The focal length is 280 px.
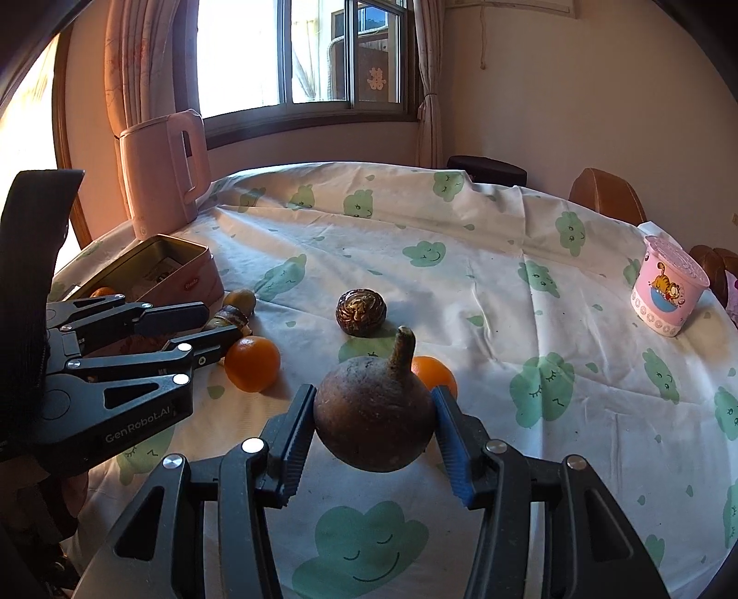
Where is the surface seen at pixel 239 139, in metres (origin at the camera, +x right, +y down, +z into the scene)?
(-0.605, -0.810, 0.999)

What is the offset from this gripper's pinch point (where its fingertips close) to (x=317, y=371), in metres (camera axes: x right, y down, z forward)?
(-0.036, -0.002, 0.048)

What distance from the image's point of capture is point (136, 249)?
0.249 m

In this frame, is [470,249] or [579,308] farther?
[470,249]

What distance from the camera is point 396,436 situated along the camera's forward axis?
0.090 metres

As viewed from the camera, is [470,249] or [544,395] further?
[470,249]

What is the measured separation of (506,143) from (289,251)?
2359 mm

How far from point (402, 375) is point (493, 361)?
10.7cm

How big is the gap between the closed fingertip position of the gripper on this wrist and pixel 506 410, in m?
0.084

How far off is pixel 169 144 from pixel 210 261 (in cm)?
31.4

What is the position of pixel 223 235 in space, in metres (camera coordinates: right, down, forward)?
(-0.211, -0.117, 0.350)

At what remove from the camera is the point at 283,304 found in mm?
229

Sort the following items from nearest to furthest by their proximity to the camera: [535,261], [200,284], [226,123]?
[200,284], [535,261], [226,123]

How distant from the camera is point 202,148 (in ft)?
1.105

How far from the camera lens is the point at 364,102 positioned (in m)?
1.505

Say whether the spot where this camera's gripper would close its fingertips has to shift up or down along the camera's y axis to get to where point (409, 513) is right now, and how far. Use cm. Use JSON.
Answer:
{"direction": "down", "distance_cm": 5.6}

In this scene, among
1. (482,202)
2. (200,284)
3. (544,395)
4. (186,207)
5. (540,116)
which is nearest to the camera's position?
(544,395)

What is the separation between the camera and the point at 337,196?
1.213 ft

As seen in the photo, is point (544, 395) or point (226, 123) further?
point (226, 123)

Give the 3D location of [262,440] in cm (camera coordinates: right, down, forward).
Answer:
(-3.3, 3.7, 7.6)

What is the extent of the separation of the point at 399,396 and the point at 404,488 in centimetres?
6.3

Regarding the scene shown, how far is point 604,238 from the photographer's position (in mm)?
270

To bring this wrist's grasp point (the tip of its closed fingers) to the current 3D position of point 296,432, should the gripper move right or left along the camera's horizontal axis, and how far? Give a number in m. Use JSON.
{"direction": "left", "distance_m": 0.026}

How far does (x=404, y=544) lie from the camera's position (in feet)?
0.322

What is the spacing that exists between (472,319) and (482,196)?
199 millimetres

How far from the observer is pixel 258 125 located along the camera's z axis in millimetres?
1032

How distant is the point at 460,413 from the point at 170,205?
0.521 metres
